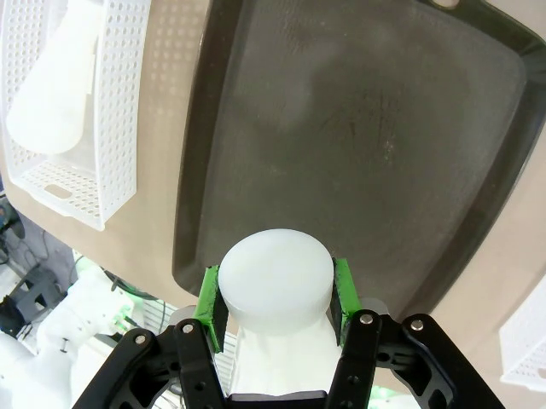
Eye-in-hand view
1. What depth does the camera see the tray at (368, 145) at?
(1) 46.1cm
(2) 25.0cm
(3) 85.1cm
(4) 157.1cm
2
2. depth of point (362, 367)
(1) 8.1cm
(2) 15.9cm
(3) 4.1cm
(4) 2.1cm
1
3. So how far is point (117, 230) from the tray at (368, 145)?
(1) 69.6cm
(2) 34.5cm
2
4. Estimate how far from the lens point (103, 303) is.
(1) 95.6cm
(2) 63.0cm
2
